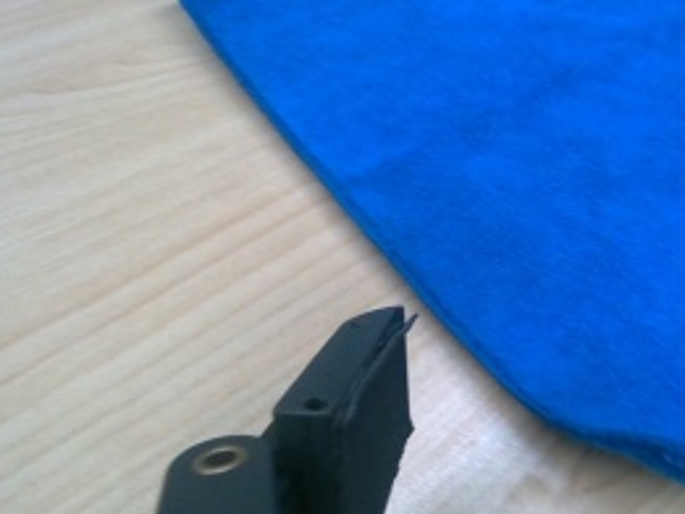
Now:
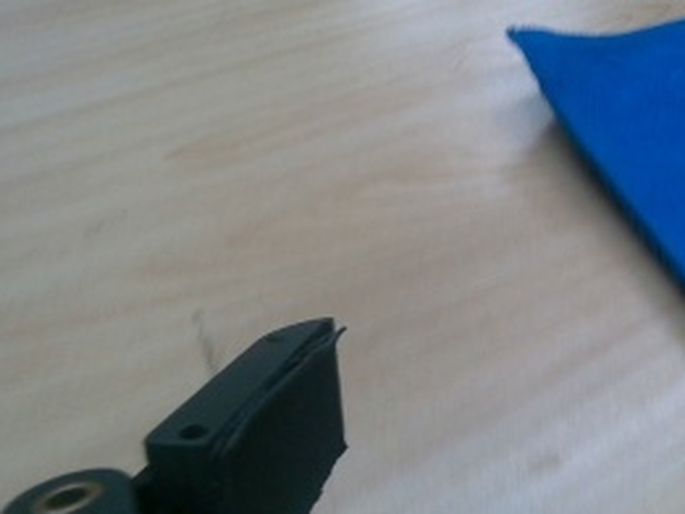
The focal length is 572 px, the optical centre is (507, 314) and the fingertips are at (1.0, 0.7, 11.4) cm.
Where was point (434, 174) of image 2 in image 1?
[83, 82]
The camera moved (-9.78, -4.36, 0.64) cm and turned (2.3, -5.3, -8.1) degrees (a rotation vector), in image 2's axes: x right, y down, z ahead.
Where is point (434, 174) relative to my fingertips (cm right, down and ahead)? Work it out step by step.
Same point in image 1: (83, 82)
Lens distortion: small
Without the rotation = (83, 82) rotated by (-2.3, 5.3, 8.1) degrees = (198, 71)
Disparity in x = 198 - 434 = -236 px
Pixels from centre = 198 - 507 = -309 px
Depth = (focal length * move right - pixels from centre * move ahead) / disparity = (572 * (-9.78) - (-309) * 0.64) / (-236) = (-5594.16 - (-197.76)) / (-236) = -5396.4 / (-236) = 22.9 cm
Right of the camera = (x - centre x) * depth / focal length = (434 - 507) * 22.9 / 572 = -2.9 cm
Down from the camera = (y - centre y) * depth / focal length = (174 - 314) * 22.9 / 572 = -5.6 cm
Offset = (right, down, depth) - fingertips = (-2.9, -5.6, 22.9) - (1.0, 0.7, 11.4) = (-3.9, -6.3, 11.5) cm
Between the fingers? no
